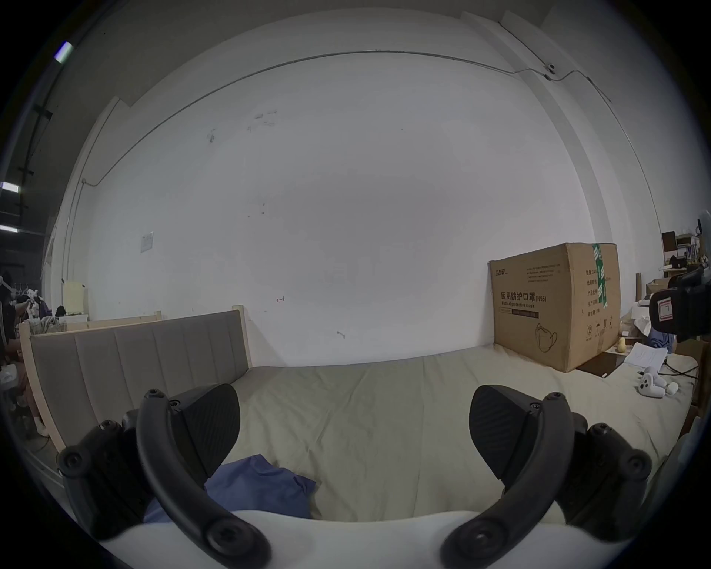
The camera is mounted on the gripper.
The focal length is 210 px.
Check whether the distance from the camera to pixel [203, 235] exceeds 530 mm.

yes

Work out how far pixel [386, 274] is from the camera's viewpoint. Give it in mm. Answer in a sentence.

Pixel [386, 274] sits about 1144 mm away.

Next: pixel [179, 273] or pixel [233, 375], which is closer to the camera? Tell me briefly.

Closer: pixel [233, 375]

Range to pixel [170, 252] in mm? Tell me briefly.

Approximately 1214 mm.

